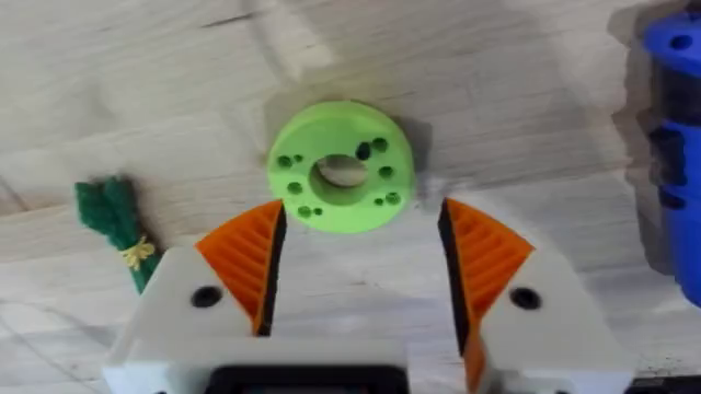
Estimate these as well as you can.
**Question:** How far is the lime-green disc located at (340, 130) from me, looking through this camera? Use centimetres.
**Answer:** Roughly 22.3 cm

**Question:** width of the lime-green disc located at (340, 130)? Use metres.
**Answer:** Roughly 0.086 m

